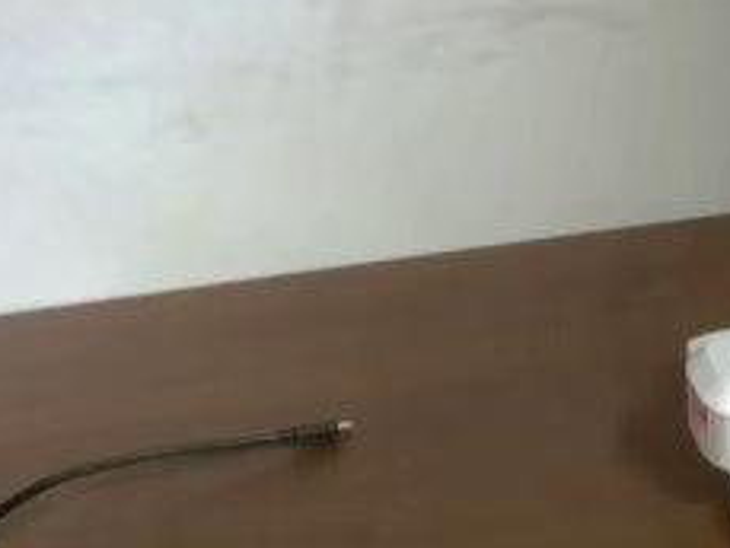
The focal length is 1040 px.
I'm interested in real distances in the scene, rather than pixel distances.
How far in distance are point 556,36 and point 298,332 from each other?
0.218 m

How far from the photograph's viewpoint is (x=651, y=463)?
405 millimetres

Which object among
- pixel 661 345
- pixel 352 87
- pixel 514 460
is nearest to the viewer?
pixel 514 460

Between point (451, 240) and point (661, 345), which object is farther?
point (451, 240)

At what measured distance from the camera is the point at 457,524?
1.286ft

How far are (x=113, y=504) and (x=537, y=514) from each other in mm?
179

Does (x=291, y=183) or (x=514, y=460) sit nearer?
(x=514, y=460)

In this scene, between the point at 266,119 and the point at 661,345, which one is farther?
the point at 266,119

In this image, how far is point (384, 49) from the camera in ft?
1.926

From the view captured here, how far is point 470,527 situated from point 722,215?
0.325 meters

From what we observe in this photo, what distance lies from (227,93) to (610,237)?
0.772 ft

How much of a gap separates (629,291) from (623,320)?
3.4 cm

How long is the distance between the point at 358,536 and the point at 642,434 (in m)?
0.126

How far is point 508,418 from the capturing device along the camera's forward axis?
45.5cm

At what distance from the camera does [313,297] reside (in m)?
0.604

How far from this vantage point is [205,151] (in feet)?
2.009

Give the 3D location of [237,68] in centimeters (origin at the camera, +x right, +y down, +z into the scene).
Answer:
(-6.6, -11.1, 59.3)

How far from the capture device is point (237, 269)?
0.642 meters

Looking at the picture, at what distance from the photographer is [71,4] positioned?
0.581m

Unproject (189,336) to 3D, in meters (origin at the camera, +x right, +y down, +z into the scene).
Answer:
(-0.093, 0.035, 0.585)

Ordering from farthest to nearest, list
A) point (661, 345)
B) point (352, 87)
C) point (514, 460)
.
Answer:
point (352, 87)
point (661, 345)
point (514, 460)

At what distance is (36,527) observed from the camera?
0.442 m

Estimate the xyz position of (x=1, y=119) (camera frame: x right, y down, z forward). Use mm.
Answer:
(-192, -82, 606)
